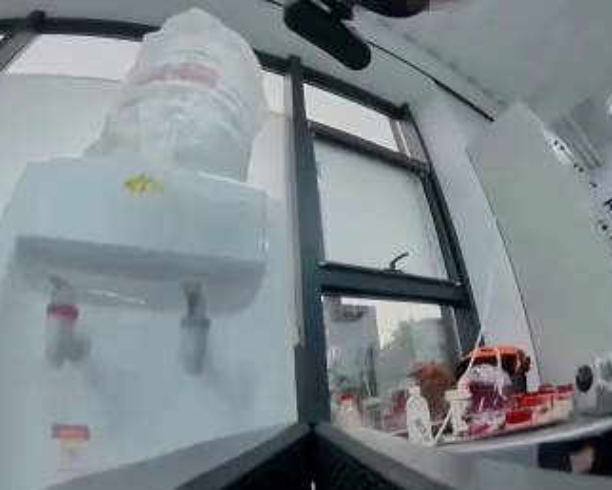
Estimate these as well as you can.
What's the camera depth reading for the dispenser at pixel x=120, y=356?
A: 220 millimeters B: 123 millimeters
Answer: A
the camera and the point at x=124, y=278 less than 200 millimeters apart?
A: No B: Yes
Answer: A
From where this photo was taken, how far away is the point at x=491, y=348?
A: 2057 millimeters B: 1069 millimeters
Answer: B
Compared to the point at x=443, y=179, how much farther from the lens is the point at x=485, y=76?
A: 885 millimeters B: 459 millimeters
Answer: B
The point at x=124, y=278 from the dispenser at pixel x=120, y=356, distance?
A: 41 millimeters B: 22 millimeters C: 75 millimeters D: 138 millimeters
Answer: C
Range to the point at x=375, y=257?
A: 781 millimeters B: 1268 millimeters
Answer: B
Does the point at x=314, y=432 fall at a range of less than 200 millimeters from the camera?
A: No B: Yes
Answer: B
